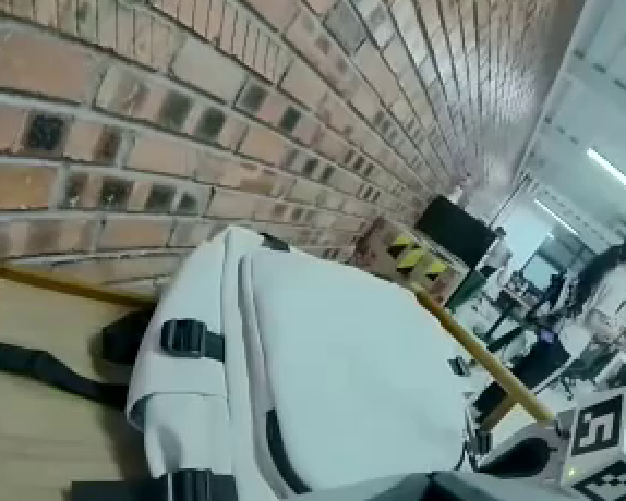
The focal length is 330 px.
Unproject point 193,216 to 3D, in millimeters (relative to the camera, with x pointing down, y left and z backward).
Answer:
(-58, 199, -579)

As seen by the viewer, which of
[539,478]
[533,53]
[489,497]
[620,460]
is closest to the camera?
[489,497]

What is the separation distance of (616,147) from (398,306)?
402.5 cm

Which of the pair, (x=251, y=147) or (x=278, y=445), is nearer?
(x=278, y=445)

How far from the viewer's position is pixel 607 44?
1.857m

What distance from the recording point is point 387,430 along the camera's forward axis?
288 mm

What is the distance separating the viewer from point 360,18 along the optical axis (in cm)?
54.4

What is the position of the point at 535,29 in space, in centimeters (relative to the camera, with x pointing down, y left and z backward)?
(-104.1, -86.2, -114.0)

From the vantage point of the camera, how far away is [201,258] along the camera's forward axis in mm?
343

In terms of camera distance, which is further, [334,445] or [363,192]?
[363,192]

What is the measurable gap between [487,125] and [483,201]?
1.277 metres

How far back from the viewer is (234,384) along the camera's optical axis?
0.266 metres

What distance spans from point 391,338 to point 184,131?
0.389m

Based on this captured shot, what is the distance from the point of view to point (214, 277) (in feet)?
1.093

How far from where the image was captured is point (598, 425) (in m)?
0.170

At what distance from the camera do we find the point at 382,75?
706mm

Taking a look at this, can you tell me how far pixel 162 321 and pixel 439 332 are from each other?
1.197 feet

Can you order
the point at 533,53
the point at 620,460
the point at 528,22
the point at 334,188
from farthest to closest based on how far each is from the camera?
the point at 533,53, the point at 528,22, the point at 334,188, the point at 620,460

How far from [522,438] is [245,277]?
34.4cm

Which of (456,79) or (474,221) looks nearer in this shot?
(456,79)

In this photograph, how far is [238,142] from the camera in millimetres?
557

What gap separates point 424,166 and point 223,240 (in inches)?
45.38

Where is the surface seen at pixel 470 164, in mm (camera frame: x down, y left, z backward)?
(-579, -940, -1918)
